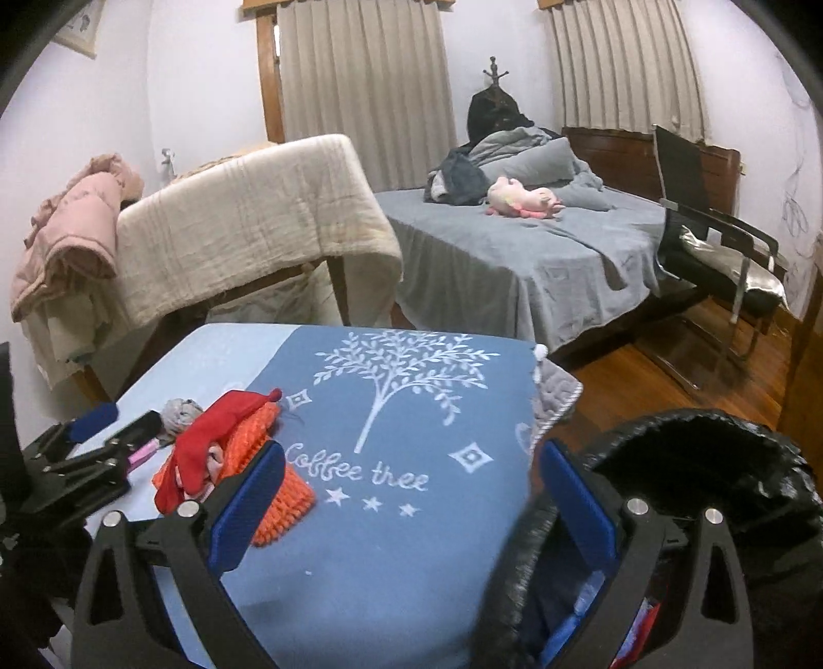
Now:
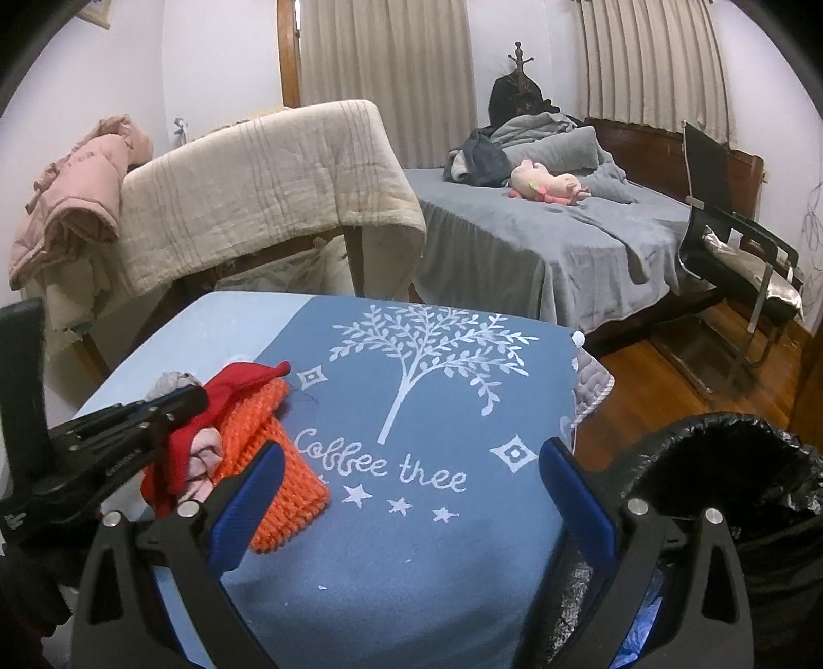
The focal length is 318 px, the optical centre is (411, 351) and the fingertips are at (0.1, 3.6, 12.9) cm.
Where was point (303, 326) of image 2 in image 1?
[290, 354]
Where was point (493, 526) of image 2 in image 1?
[451, 518]
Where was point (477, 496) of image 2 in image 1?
[438, 493]
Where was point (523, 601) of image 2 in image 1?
[478, 582]
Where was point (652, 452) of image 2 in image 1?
[601, 451]
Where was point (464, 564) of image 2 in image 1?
[427, 551]
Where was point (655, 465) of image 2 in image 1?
[605, 463]
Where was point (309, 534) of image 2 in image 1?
[298, 530]
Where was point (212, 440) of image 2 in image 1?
[216, 453]
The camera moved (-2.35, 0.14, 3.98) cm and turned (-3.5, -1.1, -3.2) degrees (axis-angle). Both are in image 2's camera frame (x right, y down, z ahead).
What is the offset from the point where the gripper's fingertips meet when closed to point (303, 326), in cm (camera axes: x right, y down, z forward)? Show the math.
In image 1: (290, 354)
Lens distortion: small
With the camera's turn undone = (290, 354) rotated by (3.5, 1.1, 3.2) degrees = (297, 328)
Parallax in x = 297 - 303 = -6 px, too small to triangulate
Depth by eye: about 35.4 cm
Right of the camera: about -12.6 cm
Down from the camera: about -2.9 cm
Offset = (right, down, depth) - fingertips = (-12.6, -2.9, 35.4) - (0.1, 3.6, 12.9) = (-12.7, -6.5, 22.5) cm
Between the fingers? no
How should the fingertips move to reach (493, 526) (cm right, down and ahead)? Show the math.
In image 1: (451, 518)
Lens distortion: too large to triangulate
Depth by eye: about 16.5 cm
Right of the camera: about 4.9 cm
Down from the camera: about 10.5 cm
Offset = (right, down, depth) - fingertips = (4.9, 10.5, 16.5) - (0.1, 3.6, 12.9) = (4.8, 6.9, 3.6) cm
Between the fingers? no
